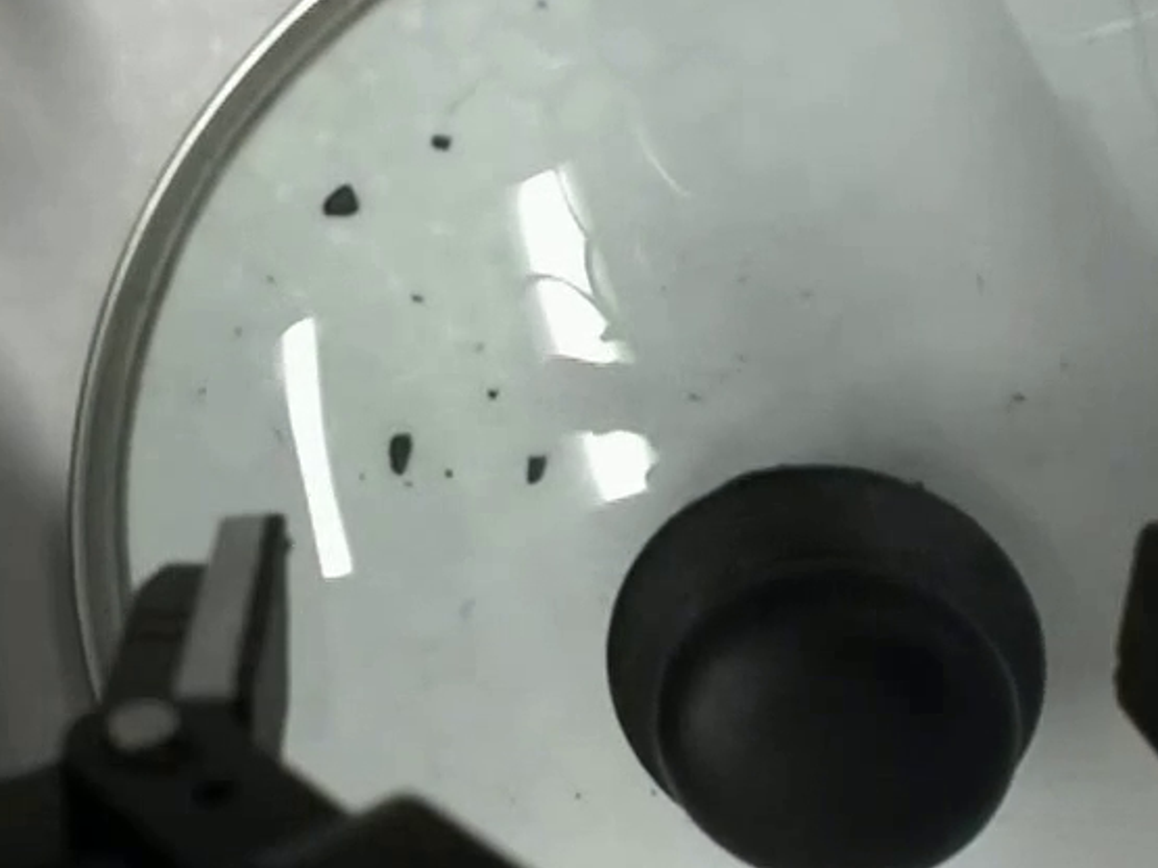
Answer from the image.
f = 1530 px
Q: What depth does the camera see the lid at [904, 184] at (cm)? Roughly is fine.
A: Around 24 cm.
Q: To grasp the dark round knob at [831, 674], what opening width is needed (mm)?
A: Around 60 mm.
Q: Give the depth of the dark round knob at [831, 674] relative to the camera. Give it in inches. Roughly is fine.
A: Around 8 in.
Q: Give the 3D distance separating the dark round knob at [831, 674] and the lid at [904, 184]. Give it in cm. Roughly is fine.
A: Around 8 cm.
